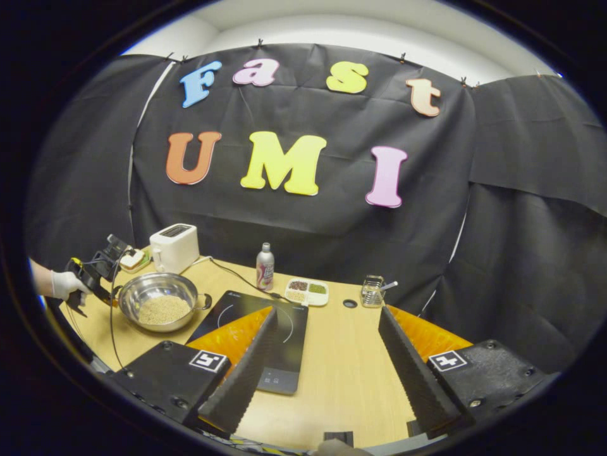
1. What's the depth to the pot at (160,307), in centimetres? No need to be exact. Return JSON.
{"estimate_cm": 46}
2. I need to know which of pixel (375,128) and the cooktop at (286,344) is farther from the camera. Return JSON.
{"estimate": "pixel (375,128)"}
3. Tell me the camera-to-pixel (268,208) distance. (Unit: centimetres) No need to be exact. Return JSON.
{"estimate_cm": 89}
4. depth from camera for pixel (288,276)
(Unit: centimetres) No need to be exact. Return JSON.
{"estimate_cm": 82}
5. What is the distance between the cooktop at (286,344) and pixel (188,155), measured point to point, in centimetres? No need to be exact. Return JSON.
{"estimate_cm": 103}
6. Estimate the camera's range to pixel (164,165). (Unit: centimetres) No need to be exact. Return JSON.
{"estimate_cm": 89}
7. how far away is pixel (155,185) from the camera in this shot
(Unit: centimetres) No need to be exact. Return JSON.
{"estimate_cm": 92}
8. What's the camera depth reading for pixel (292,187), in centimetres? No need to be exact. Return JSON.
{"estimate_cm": 87}
